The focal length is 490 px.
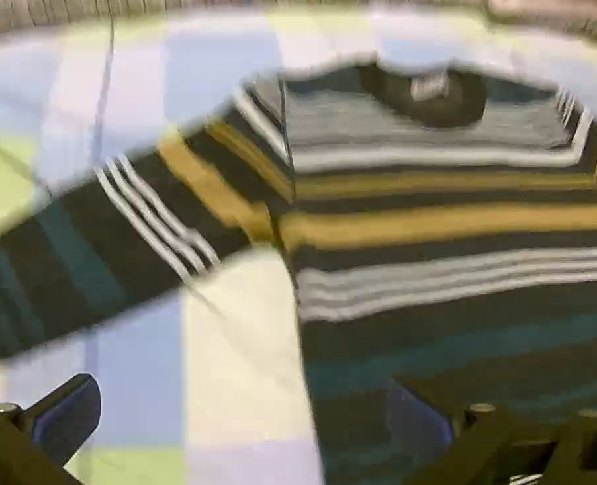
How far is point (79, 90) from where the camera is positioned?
1.666 ft

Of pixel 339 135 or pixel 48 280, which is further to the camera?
pixel 339 135

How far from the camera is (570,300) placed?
0.416 meters

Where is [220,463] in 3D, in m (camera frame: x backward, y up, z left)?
(-0.316, -0.151, 0.052)

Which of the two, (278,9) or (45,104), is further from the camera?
(278,9)

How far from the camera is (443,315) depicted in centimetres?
39.2

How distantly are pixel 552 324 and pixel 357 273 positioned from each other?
186 millimetres

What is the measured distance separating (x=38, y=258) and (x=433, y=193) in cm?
36.5

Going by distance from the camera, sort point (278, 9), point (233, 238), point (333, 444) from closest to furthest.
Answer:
point (333, 444) → point (233, 238) → point (278, 9)

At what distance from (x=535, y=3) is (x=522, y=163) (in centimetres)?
36.6

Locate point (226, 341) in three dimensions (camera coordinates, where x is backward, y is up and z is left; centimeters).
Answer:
(-36.8, -7.5, 5.4)

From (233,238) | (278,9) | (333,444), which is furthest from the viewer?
(278,9)

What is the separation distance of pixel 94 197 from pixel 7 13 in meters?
0.334

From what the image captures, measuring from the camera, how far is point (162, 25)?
58.6 centimetres

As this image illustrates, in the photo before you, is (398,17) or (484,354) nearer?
(484,354)

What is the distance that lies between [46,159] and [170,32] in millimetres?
240

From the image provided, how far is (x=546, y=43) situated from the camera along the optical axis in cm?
68.8

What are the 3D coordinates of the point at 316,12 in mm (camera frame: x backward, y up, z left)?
(-636, 317, -30)

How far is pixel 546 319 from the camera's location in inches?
15.78

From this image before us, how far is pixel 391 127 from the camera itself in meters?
0.518

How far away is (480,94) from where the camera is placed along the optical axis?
57.2 centimetres

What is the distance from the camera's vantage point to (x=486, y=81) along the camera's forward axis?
0.588 m

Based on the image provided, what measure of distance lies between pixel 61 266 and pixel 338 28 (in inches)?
18.16
